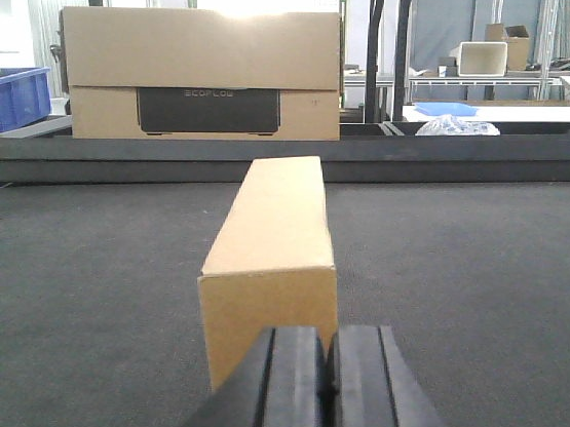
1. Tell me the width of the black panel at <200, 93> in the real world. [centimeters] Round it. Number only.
8
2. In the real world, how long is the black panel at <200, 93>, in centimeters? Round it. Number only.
24
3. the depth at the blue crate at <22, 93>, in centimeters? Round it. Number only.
168
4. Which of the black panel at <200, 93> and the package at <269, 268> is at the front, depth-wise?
package
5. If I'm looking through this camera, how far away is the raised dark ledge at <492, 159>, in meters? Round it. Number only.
0.94
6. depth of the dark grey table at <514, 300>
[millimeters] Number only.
506
